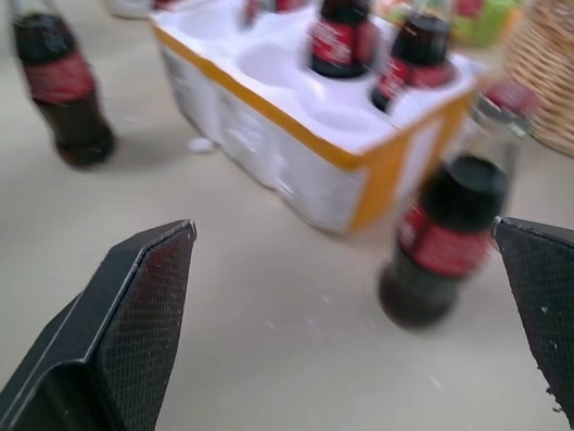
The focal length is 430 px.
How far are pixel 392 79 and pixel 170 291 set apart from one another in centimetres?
27.8

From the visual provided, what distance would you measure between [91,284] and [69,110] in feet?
1.088

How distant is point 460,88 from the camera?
1.010ft

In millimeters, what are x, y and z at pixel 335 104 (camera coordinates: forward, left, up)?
(336, -38, 87)

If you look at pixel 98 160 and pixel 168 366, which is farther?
pixel 98 160

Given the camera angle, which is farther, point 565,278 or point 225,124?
point 225,124

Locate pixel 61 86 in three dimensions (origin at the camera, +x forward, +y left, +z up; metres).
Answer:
(0.330, 0.178, 0.102)

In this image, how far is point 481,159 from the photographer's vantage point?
0.737 ft

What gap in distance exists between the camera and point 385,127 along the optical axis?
0.906 ft

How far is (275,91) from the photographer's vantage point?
11.71 inches

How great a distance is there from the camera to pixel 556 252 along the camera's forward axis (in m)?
0.079

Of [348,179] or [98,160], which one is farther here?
[98,160]

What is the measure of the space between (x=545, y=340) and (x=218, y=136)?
0.328 m

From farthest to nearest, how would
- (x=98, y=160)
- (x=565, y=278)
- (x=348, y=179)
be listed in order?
(x=98, y=160) > (x=348, y=179) > (x=565, y=278)

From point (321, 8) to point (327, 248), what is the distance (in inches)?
7.52

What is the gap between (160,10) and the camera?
447 mm

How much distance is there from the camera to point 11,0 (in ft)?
0.970

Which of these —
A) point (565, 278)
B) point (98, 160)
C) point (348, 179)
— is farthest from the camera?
point (98, 160)

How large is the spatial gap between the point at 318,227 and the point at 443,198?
5.22 inches

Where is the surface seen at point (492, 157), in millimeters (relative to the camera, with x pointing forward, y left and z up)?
(219, -105, 30)

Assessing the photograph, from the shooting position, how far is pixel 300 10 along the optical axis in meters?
0.390

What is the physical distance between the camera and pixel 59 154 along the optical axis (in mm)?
384

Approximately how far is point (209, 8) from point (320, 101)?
0.150 meters
